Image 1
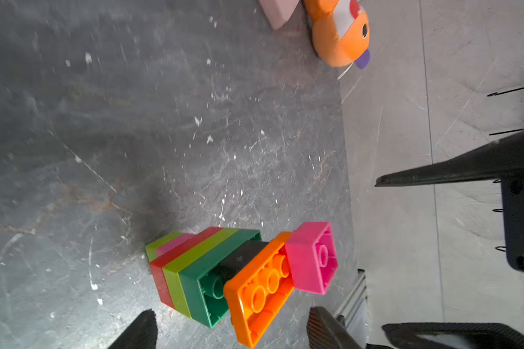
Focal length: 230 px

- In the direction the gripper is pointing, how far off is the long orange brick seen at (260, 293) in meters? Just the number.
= 0.028
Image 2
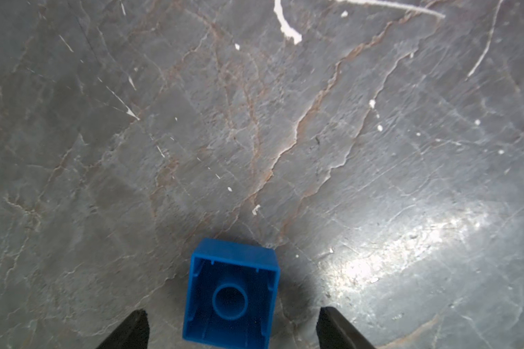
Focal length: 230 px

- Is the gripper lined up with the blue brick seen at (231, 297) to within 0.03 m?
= Yes.
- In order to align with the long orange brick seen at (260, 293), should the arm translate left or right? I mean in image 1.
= right
